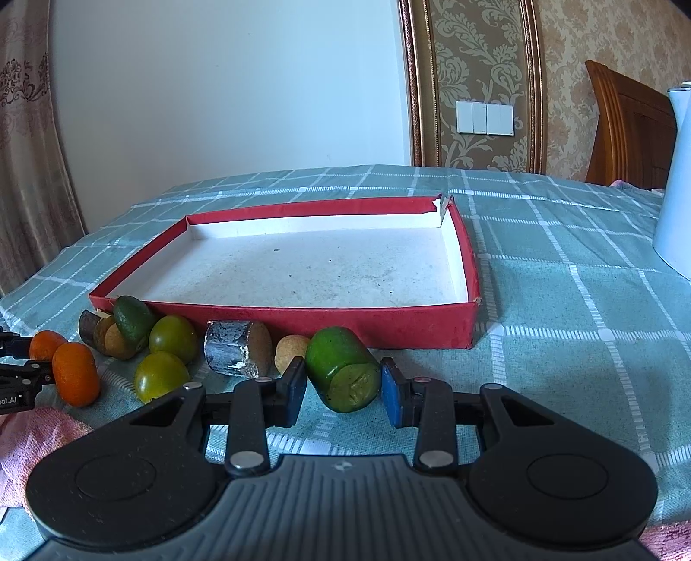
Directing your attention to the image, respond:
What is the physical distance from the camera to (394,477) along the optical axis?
0.05 metres

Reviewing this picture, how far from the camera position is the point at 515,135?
29.29 inches

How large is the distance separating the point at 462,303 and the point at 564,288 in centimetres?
13.2

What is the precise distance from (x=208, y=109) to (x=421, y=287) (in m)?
0.90

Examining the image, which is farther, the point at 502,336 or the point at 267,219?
the point at 267,219

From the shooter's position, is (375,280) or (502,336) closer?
(502,336)

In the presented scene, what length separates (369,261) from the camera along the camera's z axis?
0.946 ft

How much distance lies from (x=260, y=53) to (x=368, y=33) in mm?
309

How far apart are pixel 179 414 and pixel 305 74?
3.047 ft

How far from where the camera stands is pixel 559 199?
16.05 inches

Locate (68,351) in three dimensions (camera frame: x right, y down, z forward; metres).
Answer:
(-0.183, 0.043, 0.155)

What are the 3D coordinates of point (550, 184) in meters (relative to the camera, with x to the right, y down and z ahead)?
(0.378, -0.187, 0.476)

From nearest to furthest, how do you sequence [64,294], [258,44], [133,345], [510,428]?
[510,428] → [133,345] → [64,294] → [258,44]

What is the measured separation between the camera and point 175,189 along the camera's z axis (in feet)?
2.40

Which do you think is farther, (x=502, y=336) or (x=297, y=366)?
(x=502, y=336)

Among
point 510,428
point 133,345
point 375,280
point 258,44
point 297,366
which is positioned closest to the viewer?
point 510,428

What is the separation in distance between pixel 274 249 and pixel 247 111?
2.314 ft

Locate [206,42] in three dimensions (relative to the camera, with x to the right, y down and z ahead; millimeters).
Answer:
(-403, -727, 685)

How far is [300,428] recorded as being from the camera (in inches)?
5.93

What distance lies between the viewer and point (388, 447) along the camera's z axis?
0.450 ft

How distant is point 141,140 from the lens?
83.2 cm

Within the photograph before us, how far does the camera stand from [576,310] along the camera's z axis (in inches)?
7.87

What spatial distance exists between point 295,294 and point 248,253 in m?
0.10
